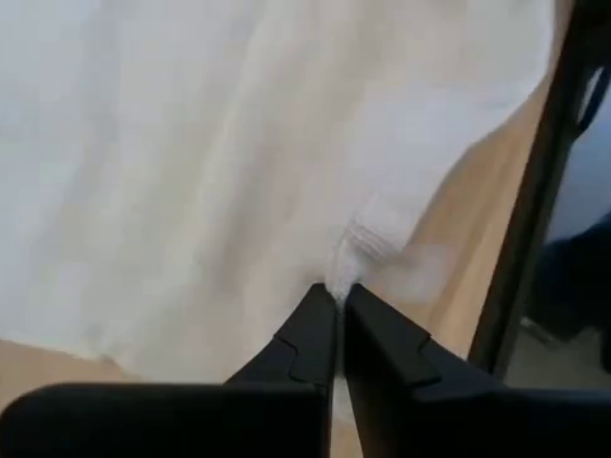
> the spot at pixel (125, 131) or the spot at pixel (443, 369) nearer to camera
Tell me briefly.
Looks like the spot at pixel (443, 369).
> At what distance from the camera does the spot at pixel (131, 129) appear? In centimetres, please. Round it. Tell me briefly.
About 20 centimeters from the camera.
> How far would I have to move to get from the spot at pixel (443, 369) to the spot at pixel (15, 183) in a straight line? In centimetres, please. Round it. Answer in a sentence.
I get 22 centimeters.
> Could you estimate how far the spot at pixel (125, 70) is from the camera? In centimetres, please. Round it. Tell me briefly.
20 centimeters, roughly.
